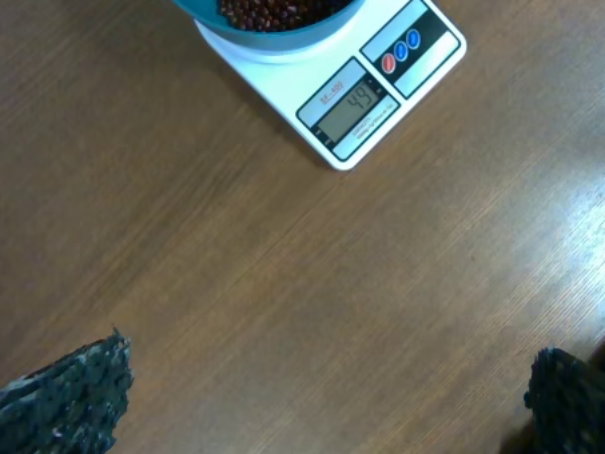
Is the white scale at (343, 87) within 3 cm of the gripper's line of approach?
Answer: yes
How far ahead of the fingertips is the white scale, measured along the gripper's pointing direction (centimeters)? Number only.
Answer: 28.7
